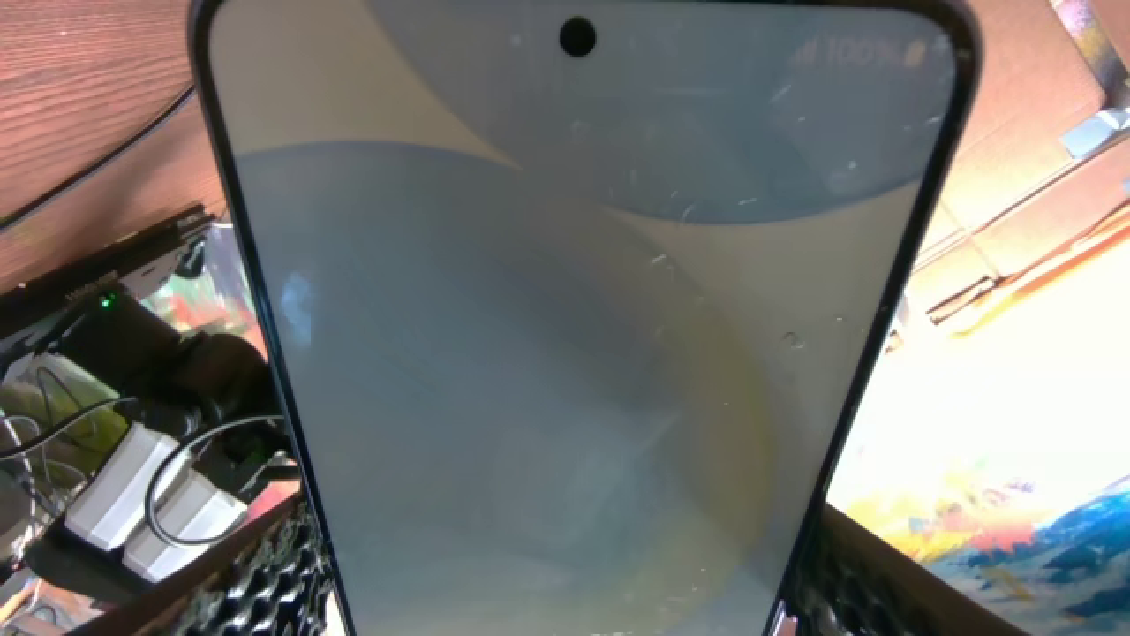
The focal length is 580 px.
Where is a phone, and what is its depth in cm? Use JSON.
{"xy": [583, 200], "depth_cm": 5.9}
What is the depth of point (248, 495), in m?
0.459
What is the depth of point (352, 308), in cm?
6.8
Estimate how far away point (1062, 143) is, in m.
0.680
